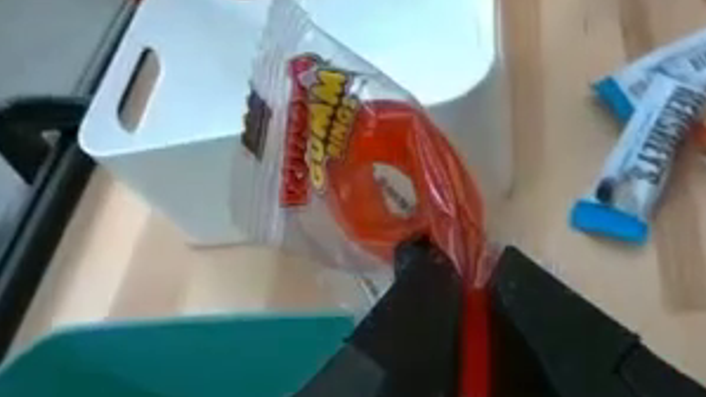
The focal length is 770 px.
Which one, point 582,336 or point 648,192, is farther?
point 648,192

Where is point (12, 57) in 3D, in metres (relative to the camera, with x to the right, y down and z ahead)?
(-1.025, -0.430, 2.349)

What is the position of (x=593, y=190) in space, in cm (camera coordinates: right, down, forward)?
(10.8, -0.4, 33.6)

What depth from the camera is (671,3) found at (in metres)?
0.399

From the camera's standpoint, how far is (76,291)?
16.12 inches

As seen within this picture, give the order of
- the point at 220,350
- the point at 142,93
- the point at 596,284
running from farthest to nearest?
the point at 142,93 → the point at 596,284 → the point at 220,350

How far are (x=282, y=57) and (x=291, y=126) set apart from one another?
12 mm

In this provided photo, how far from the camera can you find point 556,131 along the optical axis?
0.370 meters

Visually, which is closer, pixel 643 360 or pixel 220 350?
pixel 643 360

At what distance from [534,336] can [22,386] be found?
253 mm

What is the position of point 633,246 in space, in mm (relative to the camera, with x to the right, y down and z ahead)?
(119, 20, 317)

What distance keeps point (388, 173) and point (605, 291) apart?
0.741 ft

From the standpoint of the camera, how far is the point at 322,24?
42.6 cm

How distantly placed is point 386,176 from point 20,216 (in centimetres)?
37.8

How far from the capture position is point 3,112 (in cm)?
47.7

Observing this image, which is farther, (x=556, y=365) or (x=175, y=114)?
(x=175, y=114)

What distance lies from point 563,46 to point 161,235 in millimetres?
238

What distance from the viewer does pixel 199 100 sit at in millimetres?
437

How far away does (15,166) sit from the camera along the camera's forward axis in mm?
496

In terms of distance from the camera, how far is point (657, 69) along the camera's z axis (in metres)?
0.358

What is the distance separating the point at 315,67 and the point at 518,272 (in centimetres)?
4.3

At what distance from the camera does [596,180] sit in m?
0.343

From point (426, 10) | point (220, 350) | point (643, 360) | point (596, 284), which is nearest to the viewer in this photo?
point (643, 360)
